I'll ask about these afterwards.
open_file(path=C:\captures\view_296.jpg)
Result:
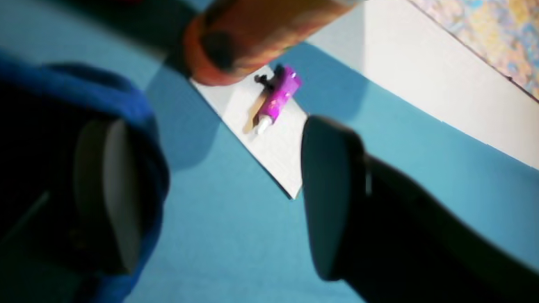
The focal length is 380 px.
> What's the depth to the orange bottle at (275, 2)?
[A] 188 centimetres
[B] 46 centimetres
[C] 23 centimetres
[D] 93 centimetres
[C]
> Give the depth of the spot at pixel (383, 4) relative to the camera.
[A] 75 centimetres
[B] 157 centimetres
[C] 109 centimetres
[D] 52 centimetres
[D]
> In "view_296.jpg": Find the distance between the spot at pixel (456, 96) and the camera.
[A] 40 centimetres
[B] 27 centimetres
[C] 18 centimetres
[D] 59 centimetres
[D]
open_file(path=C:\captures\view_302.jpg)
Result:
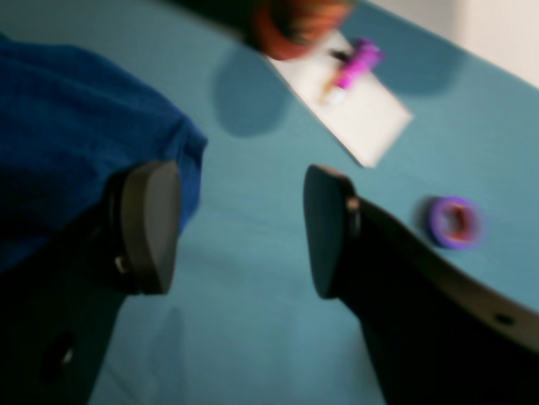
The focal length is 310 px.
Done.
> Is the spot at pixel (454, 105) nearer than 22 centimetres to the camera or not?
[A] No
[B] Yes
[A]
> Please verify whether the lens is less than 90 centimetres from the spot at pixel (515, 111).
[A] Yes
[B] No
[A]
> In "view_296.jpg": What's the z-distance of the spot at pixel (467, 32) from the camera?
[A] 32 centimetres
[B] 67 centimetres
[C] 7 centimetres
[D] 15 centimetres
[B]
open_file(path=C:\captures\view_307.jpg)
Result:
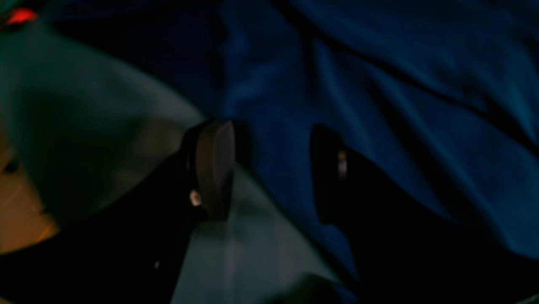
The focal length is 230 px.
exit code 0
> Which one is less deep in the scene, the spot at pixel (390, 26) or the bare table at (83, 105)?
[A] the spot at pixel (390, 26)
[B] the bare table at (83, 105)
[A]
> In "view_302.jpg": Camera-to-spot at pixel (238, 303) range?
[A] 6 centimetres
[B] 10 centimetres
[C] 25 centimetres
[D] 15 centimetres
[C]
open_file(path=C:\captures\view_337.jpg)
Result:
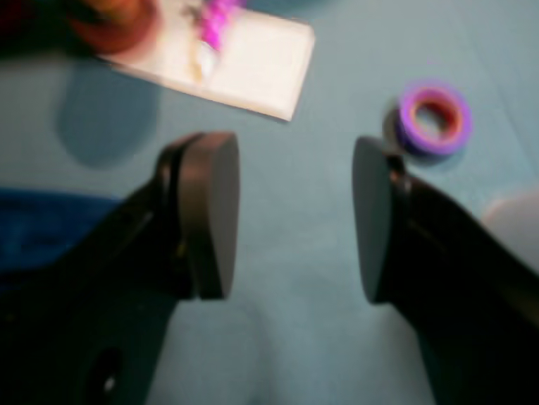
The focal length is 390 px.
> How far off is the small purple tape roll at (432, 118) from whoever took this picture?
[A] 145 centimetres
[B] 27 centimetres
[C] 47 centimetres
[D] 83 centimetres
[B]
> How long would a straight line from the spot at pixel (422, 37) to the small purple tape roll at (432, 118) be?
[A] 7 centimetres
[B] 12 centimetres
[A]
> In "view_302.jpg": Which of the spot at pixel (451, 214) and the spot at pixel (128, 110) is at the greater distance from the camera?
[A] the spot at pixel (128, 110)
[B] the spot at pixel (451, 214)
[B]
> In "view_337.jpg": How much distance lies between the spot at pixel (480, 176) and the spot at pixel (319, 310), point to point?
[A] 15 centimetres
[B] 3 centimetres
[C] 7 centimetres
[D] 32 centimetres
[A]
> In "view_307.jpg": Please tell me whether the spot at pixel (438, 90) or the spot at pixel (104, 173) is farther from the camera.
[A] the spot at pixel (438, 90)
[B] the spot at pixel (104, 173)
[B]
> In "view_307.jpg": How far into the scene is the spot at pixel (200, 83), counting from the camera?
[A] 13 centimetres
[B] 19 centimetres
[B]
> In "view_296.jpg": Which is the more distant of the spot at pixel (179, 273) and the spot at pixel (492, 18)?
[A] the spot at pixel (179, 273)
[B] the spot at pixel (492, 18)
[B]
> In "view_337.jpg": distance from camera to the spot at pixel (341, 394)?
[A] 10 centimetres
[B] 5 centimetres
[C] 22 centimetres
[C]
